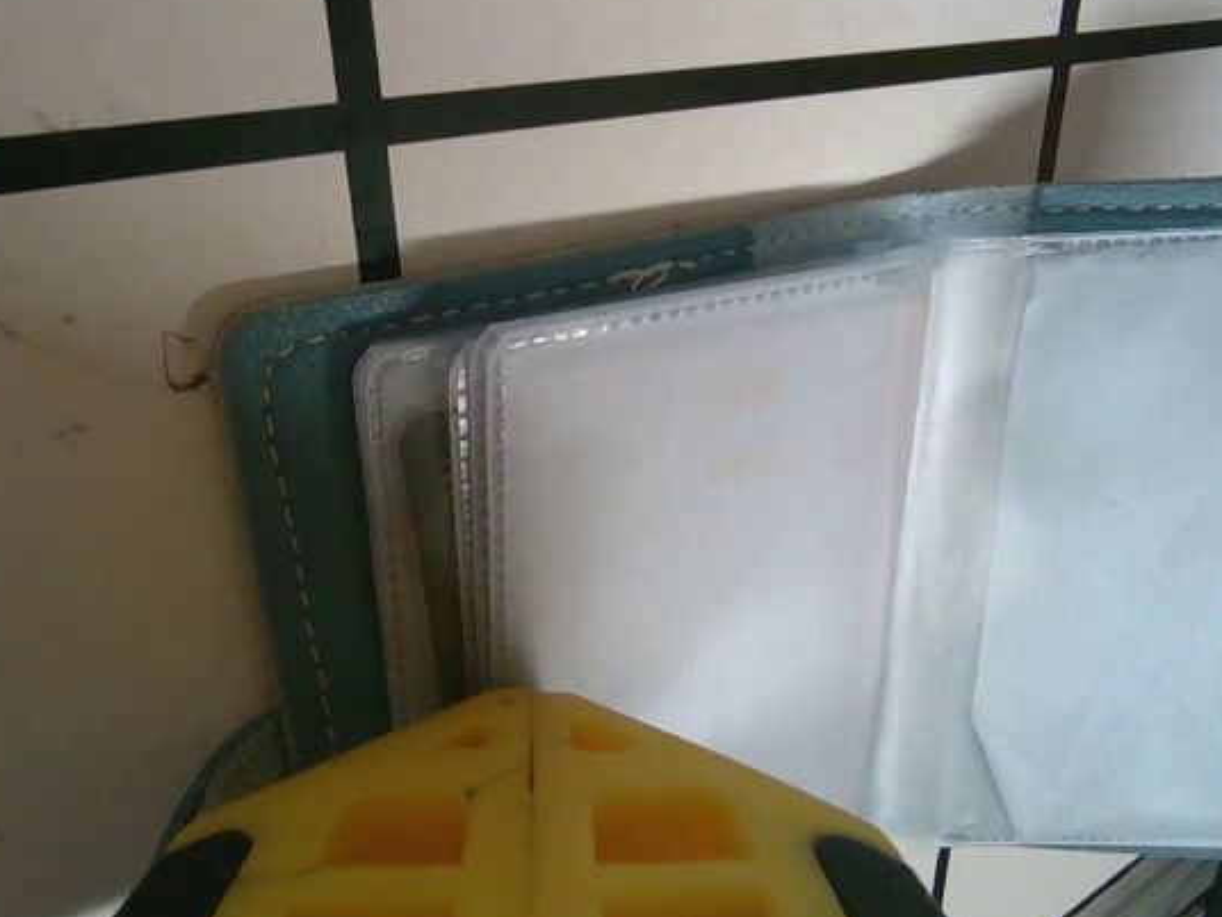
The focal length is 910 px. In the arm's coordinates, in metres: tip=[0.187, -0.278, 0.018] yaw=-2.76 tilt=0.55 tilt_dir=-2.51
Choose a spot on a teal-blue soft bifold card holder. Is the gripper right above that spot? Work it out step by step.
Teal-blue soft bifold card holder: pixel (292, 518)
Where the gripper would land: (475, 684)
Offset right in the image ~ -0.020 m
Offset up in the image ~ 0.028 m
Image right, in the arm's axes = (cos(yaw), sin(yaw)) = (cos(-2.76), sin(-2.76)) = (-0.928, -0.372)
Image up, in the arm's axes = (-sin(yaw), cos(yaw)) = (0.372, -0.928)
Move = offset right * image right + offset up * image up = -0.020 * (-0.928, -0.372) + 0.028 * (0.372, -0.928) = (0.029, -0.019) m
Target = tip + move = (0.187, -0.278) + (0.029, -0.019) = (0.216, -0.297) m
Length of the move = sqrt(0.029**2 + (-0.019)**2) = 0.035 m
Lined up (within 0.02 m)? 0.035 >= 0.02, so no
